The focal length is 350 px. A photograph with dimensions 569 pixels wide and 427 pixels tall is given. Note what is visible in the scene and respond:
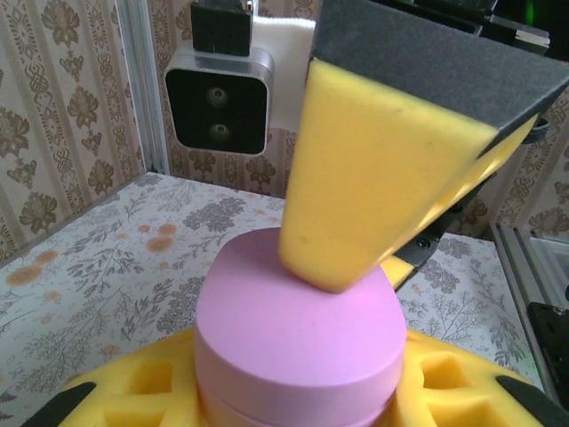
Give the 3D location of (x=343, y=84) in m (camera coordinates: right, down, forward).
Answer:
(0.009, -0.021, 0.057)

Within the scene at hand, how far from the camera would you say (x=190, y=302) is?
45.4 cm

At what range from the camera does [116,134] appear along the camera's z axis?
700mm

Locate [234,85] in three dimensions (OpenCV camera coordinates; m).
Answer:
(-0.021, -0.050, 0.136)

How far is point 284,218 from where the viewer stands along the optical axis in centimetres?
6.7

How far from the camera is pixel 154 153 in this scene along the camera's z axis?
790mm

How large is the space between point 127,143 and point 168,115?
10.6cm

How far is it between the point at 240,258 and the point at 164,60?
73.4 cm

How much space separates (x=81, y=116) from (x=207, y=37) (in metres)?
0.593

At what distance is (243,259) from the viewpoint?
74mm

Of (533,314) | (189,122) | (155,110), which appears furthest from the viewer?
(155,110)

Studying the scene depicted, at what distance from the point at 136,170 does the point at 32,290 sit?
381 millimetres

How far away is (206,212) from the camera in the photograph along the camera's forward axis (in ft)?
2.089

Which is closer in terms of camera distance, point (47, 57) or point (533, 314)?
point (533, 314)

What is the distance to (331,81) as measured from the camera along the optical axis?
5.7 cm

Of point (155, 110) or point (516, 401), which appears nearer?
point (516, 401)

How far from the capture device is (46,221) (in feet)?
1.919
